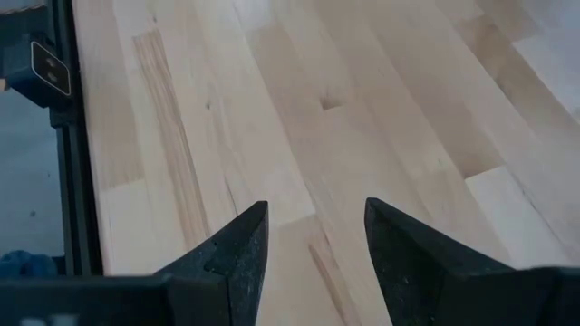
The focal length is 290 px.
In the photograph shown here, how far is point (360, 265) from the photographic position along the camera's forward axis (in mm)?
247

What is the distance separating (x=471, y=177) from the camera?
0.902ft

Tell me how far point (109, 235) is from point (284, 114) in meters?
0.197

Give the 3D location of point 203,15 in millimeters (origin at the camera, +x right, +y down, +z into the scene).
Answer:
(-105, -180, 355)

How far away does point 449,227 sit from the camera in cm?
25.8

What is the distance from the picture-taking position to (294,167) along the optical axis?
11.05 inches

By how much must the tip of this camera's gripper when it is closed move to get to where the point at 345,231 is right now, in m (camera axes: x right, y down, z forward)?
(0.038, 0.041, 0.149)

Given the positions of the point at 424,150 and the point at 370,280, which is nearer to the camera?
the point at 370,280

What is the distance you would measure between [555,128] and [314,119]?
0.799ft

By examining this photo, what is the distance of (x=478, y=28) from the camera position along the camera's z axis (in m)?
0.343

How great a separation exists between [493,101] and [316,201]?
21.7 centimetres

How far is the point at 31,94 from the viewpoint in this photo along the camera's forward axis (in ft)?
0.891

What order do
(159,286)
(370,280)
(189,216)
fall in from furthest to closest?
(189,216) > (370,280) > (159,286)

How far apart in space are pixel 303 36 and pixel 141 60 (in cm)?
18.6

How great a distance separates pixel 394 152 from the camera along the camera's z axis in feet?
0.936

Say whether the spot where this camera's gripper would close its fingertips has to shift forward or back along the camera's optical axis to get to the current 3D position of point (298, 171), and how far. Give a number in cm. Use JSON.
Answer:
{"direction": "forward", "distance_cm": 17.0}

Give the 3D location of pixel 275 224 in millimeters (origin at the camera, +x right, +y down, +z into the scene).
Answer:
(-13, 54, 261)

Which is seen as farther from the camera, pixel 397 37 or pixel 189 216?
pixel 397 37

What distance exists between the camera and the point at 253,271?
77mm

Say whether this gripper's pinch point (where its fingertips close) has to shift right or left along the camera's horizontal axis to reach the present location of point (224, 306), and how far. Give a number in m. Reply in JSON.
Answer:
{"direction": "left", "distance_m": 0.023}

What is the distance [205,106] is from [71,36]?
0.645 ft

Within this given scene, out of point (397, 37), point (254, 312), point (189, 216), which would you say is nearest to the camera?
point (254, 312)

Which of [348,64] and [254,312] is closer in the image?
[254,312]

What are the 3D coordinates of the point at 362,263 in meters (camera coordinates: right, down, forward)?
(0.061, 0.085, 0.248)

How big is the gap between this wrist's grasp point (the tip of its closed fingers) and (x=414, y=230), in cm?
3.8

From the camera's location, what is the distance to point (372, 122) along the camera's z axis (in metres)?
0.298

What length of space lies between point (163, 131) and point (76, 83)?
11.8 centimetres
